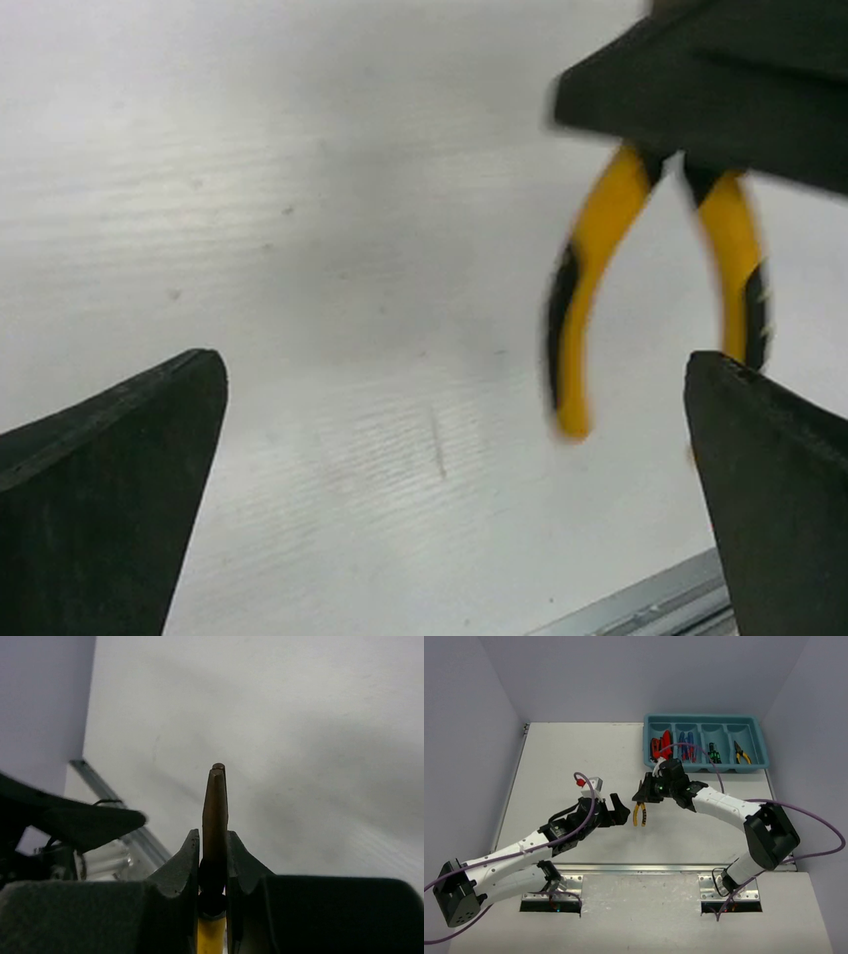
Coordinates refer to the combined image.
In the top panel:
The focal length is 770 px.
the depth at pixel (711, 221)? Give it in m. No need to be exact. 0.17
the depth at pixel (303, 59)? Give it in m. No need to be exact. 0.29
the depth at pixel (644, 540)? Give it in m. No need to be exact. 0.35
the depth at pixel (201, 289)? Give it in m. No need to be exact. 0.27
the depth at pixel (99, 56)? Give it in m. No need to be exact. 0.26
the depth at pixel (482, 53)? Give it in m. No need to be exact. 0.32
